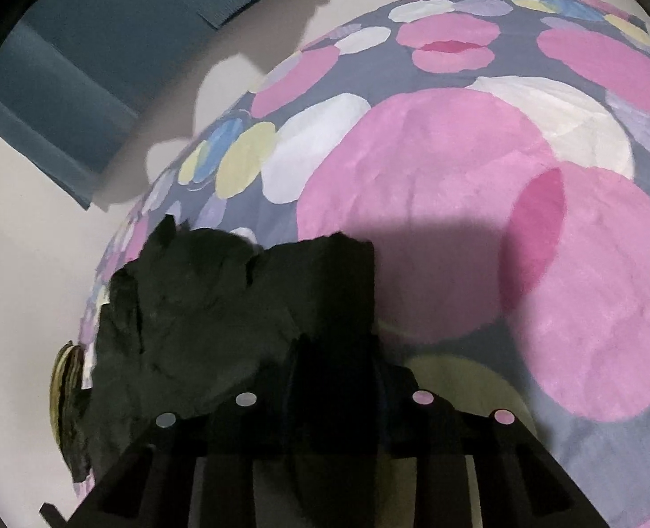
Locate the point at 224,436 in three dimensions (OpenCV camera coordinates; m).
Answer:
(-0.027, 0.045, 0.059)

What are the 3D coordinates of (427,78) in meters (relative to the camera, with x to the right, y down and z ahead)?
(0.075, -0.143, 0.164)

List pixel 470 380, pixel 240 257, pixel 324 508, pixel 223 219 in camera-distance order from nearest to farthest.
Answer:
1. pixel 324 508
2. pixel 470 380
3. pixel 240 257
4. pixel 223 219

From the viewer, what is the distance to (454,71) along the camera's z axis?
0.502 ft

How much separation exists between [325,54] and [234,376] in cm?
36.9

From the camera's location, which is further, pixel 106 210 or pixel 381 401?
pixel 106 210

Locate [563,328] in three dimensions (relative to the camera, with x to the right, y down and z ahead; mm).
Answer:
(89, 22, 72)

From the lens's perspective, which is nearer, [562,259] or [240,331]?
[562,259]

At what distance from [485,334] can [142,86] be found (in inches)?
24.43

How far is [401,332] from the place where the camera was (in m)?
0.114

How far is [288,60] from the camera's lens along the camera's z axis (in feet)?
1.121

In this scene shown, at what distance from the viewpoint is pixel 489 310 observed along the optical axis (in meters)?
0.094

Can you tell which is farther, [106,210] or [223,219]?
[106,210]

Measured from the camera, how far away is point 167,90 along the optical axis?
1.495 ft

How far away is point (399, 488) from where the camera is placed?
0.081 m

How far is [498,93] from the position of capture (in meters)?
0.124

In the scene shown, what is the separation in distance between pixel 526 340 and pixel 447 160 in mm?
98

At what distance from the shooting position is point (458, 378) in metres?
0.092

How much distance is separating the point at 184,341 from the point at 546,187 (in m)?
0.227

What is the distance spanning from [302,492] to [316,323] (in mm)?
70

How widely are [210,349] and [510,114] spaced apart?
0.737 feet

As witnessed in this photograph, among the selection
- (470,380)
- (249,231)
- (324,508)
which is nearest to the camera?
(324,508)

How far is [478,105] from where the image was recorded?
0.129 metres
